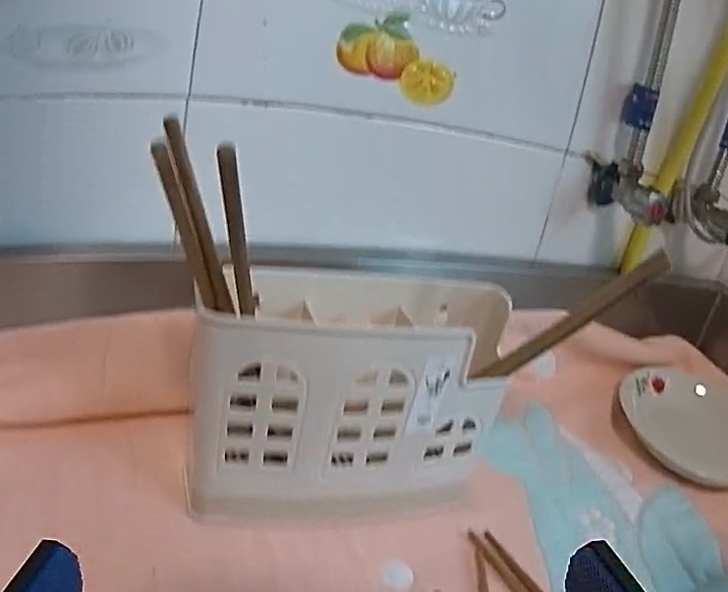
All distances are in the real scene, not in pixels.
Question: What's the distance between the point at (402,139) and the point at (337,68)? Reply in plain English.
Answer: Measured in 3D, the distance from the point at (402,139) to the point at (337,68) is 7.8cm.

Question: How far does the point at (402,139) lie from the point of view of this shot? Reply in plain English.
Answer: The z-distance from the camera to the point at (402,139) is 46.0cm.

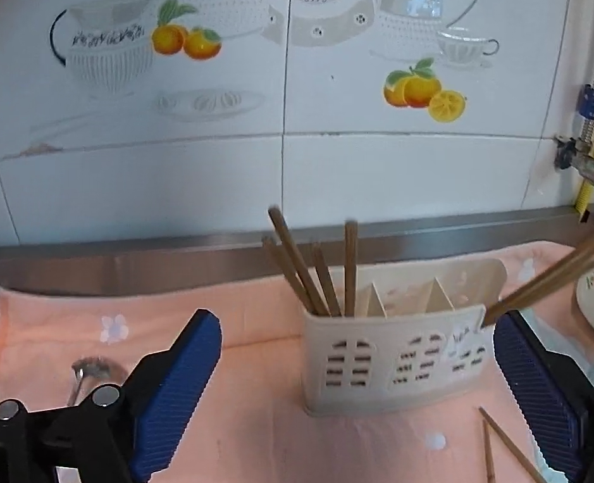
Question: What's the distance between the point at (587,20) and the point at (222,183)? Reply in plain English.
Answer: Measured in 3D, the distance from the point at (587,20) to the point at (222,183) is 48.7cm.

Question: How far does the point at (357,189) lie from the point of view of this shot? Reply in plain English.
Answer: The z-distance from the camera to the point at (357,189) is 41.9cm.

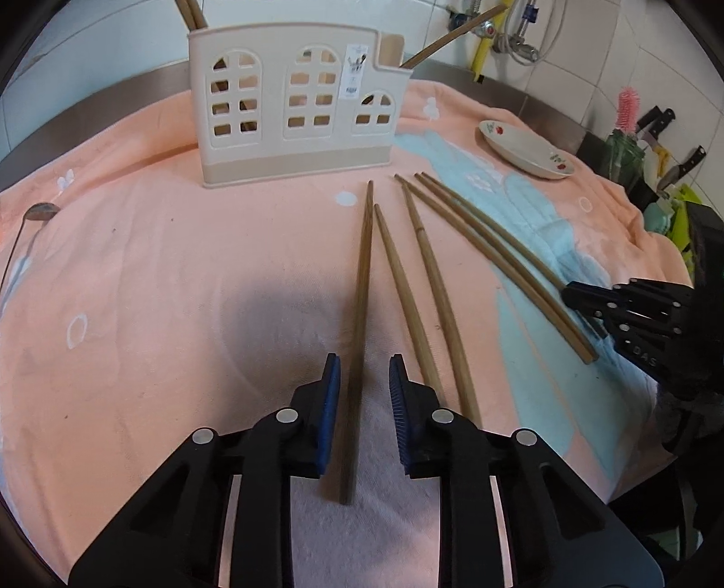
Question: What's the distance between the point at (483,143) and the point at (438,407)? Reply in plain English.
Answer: Measured in 3D, the distance from the point at (483,143) to the point at (438,407) is 44.0cm.

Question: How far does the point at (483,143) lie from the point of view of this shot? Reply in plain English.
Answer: The z-distance from the camera to the point at (483,143) is 37.8cm.

